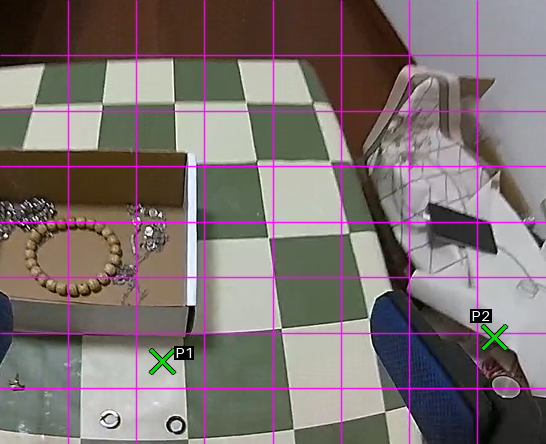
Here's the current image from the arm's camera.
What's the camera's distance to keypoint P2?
Roughly 22.5 inches.
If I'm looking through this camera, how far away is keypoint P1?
11.6 inches.
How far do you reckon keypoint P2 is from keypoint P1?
Around 19.7 inches, point to point.
